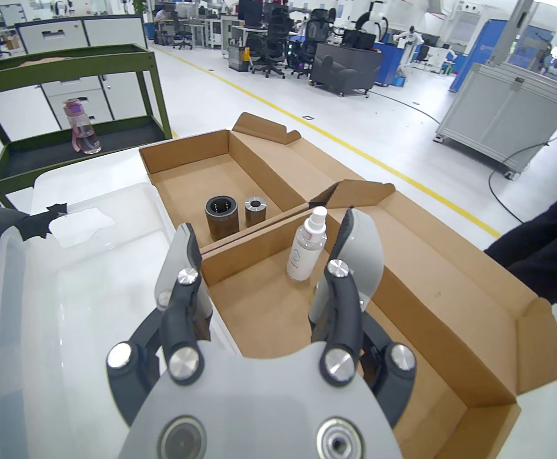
Estimate the camera's range to pixel (463, 286). In meters, please. Return JSON. Answer: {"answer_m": 0.32}
Please tell me the depth of pixel (429, 24) as seen from the camera. In meters, please. Return JSON. Answer: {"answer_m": 5.21}
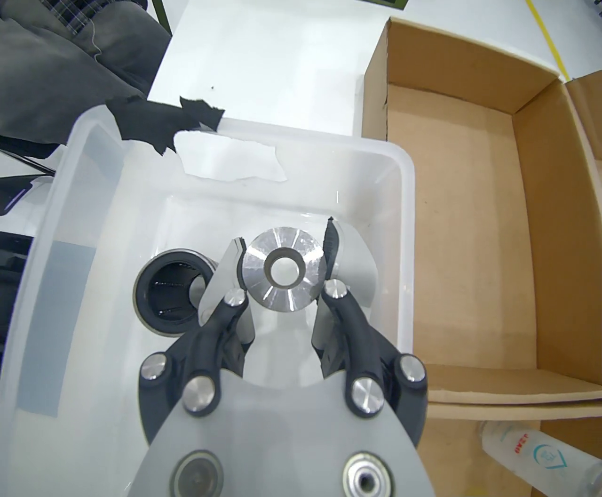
Estimate the camera's range to pixel (88, 276). In meters, please. Return JSON. Answer: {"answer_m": 0.19}
Please tell me the depth of pixel (212, 29) as seen from the camera. In meters, please. Return JSON. Answer: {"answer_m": 0.27}
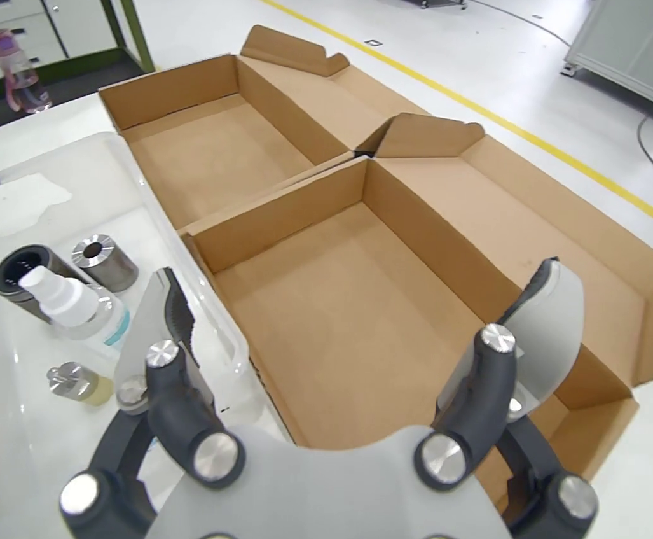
Estimate the camera's range to pixel (606, 18). In meters, please. Return JSON. Answer: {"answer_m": 1.73}
Please tell me the depth of pixel (321, 333) as seen from the camera. In meters, please. Return JSON. Answer: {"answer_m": 0.30}
